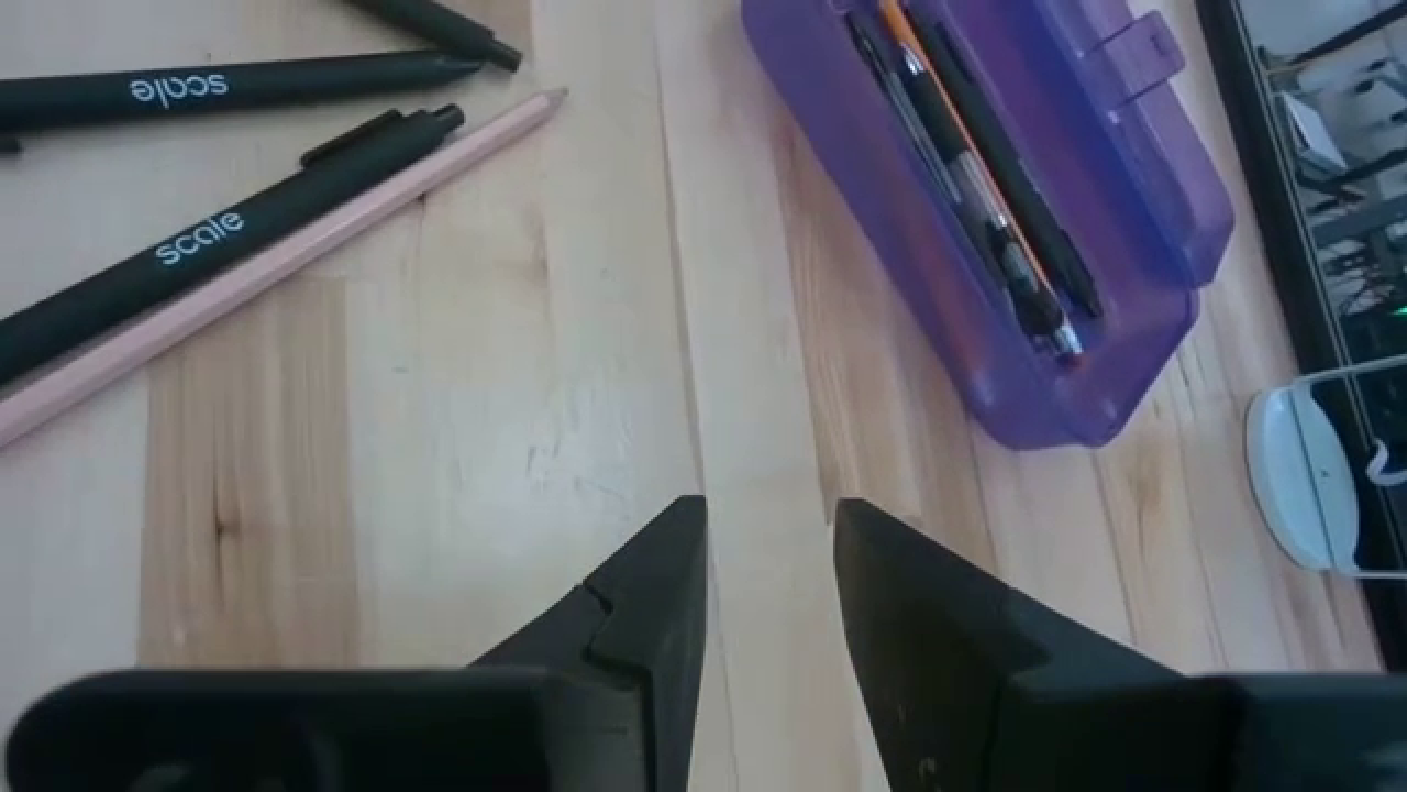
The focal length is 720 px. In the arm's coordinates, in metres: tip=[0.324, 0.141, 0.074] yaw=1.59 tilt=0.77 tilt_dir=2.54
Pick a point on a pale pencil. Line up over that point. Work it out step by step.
Pale pencil: pixel (60, 386)
Where the gripper would land: (571, 544)
Offset right in the picture ≈ -0.108 m
Offset up in the picture ≈ 0.028 m
Picture right, in the arm's axes = (cos(yaw), sin(yaw)) = (cos(1.59), sin(1.59)) = (-0.019, 1.000)
Picture up, in the arm's axes = (-sin(yaw), cos(yaw)) = (-1.000, -0.019)
Move = offset right · picture right + offset up · picture up = -0.108 · (-0.019, 1.000) + 0.028 · (-1.000, -0.019) = (-0.026, -0.109) m
New position = tip + move = (0.324, 0.141) + (-0.026, -0.109) = (0.298, 0.032) m
Length of the move = √((-0.026)² + (-0.109)²) = 0.112 m
Lined up to begin with (within 0.02 m)? 0.112 ≥ 0.02, so no
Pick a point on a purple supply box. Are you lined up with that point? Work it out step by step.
Purple supply box: pixel (1071, 62)
Where the gripper would land: (571, 544)
Offset right in the picture ≈ 0.209 m
Offset up in the picture ≈ 0.213 m
Picture right, in the arm's axes = (cos(yaw), sin(yaw)) = (cos(1.59), sin(1.59)) = (-0.019, 1.000)
Picture up, in the arm's axes = (-sin(yaw), cos(yaw)) = (-1.000, -0.019)
Move = offset right · picture right + offset up · picture up = 0.209 · (-0.019, 1.000) + 0.213 · (-1.000, -0.019) = (-0.217, 0.205) m
New position = tip + move = (0.324, 0.141) + (-0.217, 0.205) = (0.107, 0.346) m
Length of the move = √((-0.217)² + 0.205²) = 0.299 m
Lined up (within 0.02 m)? 0.299 ≥ 0.02, so no
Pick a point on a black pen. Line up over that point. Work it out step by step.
Black pen: pixel (355, 161)
Where the gripper would land: (571, 544)
Offset right in the picture ≈ -0.062 m
Offset up in the picture ≈ 0.091 m
Picture right, in the arm's axes = (cos(yaw), sin(yaw)) = (cos(1.59), sin(1.59)) = (-0.019, 1.000)
Picture up, in the arm's axes = (-sin(yaw), cos(yaw)) = (-1.000, -0.019)
Move = offset right · picture right + offset up · picture up = -0.062 · (-0.019, 1.000) + 0.091 · (-1.000, -0.019) = (-0.090, -0.064) m
New position = tip + move = (0.324, 0.141) + (-0.090, -0.064) = (0.234, 0.077) m
Length of the move = √((-0.090)² + (-0.064)²) = 0.110 m
Lined up to begin with (within 0.02 m)? 0.110 ≥ 0.02, so no
